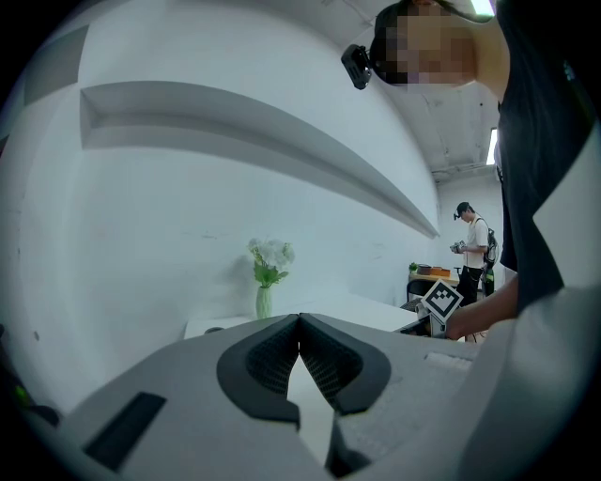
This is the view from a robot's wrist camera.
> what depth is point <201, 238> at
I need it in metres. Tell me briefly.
Point <201, 238> is at a depth of 0.407 metres.
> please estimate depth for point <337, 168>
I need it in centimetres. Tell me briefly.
From where the picture was taken, point <337, 168> is about 75.9 centimetres away.
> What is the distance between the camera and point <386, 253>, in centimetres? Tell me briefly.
The z-distance from the camera to point <386, 253> is 108.5 centimetres.
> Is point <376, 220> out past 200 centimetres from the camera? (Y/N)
N
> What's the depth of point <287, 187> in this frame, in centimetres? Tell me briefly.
From the viewpoint of this photo, point <287, 187> is 58.4 centimetres away.
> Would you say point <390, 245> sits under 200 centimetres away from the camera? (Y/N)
Y
